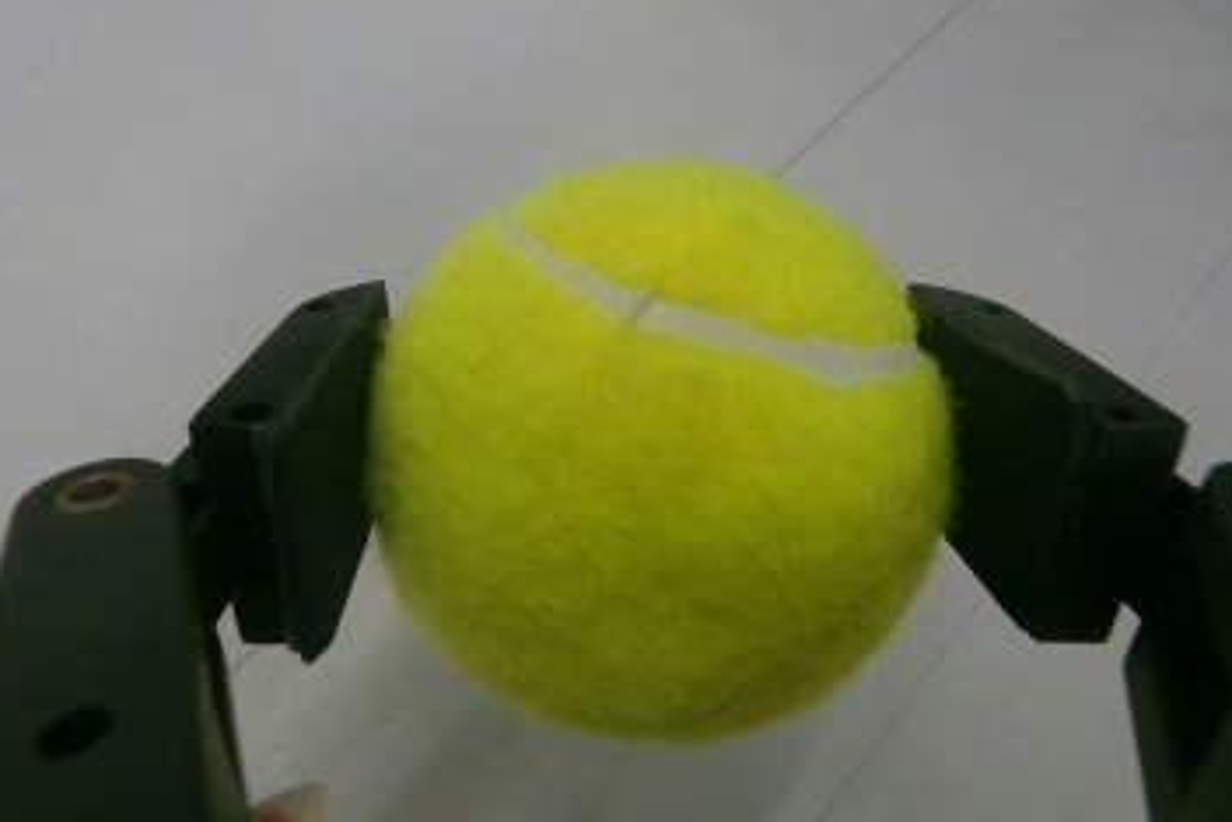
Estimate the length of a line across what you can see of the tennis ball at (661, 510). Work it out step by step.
Physical span ~ 5.1 cm
Endpoints: (661, 162), (661, 736)
Span in pixels = 736 - 162 = 574 px
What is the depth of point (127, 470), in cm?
7.6
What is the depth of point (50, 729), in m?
0.05
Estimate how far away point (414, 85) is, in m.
0.19
